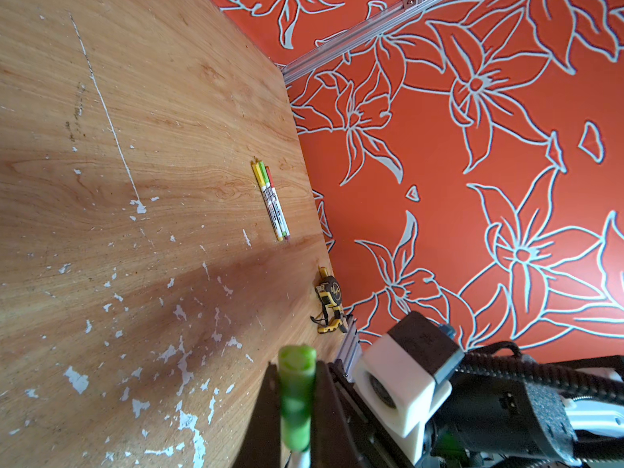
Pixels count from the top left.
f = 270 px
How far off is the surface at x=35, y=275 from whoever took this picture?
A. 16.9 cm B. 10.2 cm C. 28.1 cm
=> A. 16.9 cm
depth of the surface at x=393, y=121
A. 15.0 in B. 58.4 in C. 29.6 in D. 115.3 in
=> C. 29.6 in
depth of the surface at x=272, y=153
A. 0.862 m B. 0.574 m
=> B. 0.574 m
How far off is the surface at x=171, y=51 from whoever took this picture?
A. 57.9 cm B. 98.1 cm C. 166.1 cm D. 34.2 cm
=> D. 34.2 cm
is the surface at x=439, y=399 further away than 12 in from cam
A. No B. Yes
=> A. No
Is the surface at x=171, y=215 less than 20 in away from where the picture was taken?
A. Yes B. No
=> A. Yes
